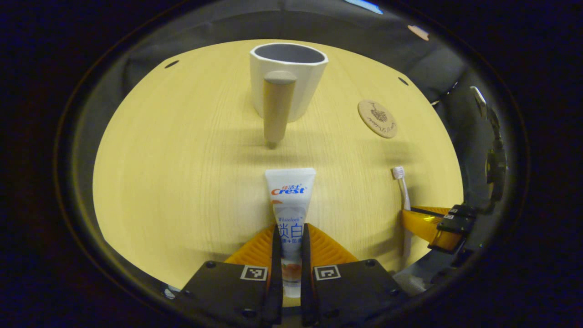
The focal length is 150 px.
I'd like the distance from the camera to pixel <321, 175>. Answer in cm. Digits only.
17.0
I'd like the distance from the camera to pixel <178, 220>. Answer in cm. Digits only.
12.2
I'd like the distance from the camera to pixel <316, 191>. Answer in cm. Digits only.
16.3
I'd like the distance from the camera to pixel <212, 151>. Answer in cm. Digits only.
15.7
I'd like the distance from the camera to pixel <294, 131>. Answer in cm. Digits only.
18.3
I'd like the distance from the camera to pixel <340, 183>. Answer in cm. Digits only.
17.1
